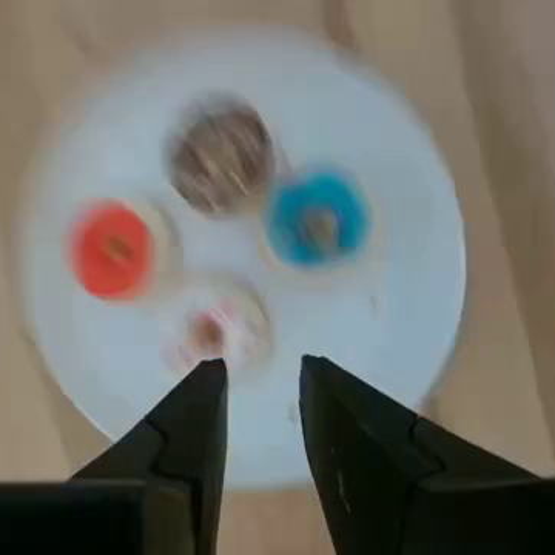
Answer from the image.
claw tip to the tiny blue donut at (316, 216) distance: 12 centimetres
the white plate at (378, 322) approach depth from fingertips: 10 centimetres
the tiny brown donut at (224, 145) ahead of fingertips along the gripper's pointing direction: 12 centimetres
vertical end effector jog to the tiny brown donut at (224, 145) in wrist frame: Up: 4 centimetres
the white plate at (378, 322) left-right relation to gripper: Right
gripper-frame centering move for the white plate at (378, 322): Right: 6 centimetres, then down: 3 centimetres
